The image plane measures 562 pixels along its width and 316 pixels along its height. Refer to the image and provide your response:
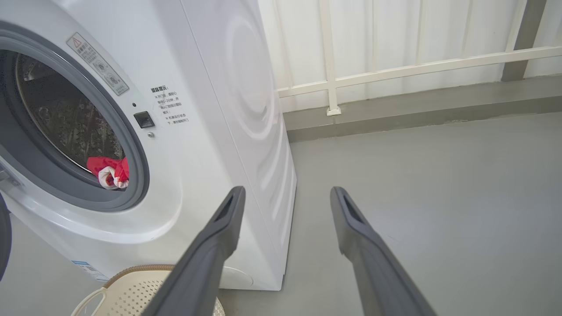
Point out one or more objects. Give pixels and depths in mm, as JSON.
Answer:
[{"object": "white railing", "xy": [394, 70], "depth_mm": 1054}]

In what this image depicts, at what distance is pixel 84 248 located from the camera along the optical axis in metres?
0.53

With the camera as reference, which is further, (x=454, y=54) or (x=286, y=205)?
(x=454, y=54)

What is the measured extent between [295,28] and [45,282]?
1.49 m

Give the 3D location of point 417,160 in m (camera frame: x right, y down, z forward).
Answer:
(0.546, -0.058, 0.837)

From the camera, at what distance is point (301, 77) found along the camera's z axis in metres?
1.16

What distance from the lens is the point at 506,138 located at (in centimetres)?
81.2

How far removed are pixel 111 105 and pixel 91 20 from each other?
0.365 feet

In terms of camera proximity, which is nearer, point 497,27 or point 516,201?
point 516,201

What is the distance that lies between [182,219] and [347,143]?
872 mm

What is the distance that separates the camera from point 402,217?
0.64m

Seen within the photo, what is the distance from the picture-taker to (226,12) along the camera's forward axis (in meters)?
0.35

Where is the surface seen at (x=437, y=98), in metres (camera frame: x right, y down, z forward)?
(0.807, -0.388, 1.063)

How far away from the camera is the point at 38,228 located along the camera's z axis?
510 millimetres

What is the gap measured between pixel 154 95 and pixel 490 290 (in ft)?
2.36

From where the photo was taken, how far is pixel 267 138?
1.725ft

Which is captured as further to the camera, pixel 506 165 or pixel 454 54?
pixel 454 54

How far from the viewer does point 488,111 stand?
937 millimetres
